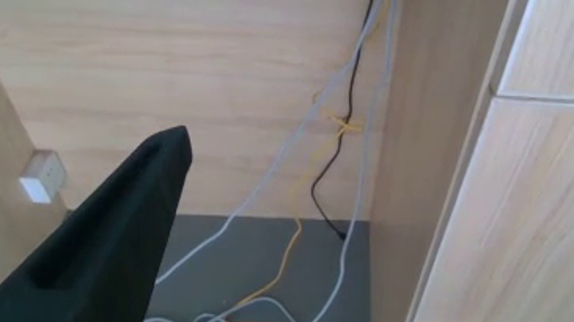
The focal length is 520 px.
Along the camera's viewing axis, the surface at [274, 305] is 46.3 inches out.
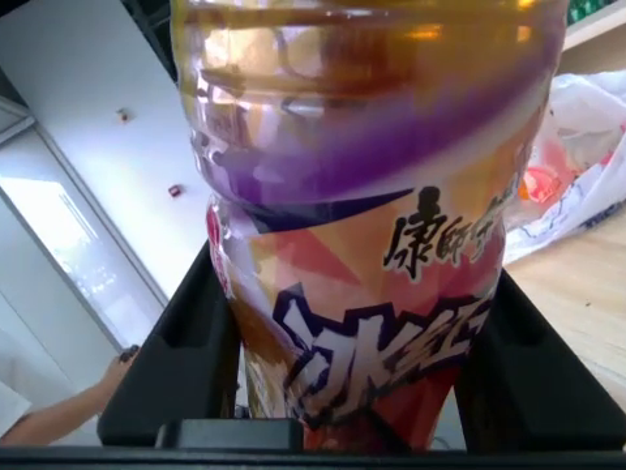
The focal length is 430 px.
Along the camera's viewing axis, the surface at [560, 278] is 17.3 inches out.
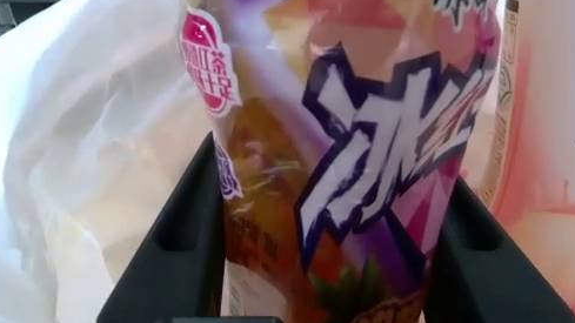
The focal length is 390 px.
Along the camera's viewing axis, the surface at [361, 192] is 2.7 inches out.
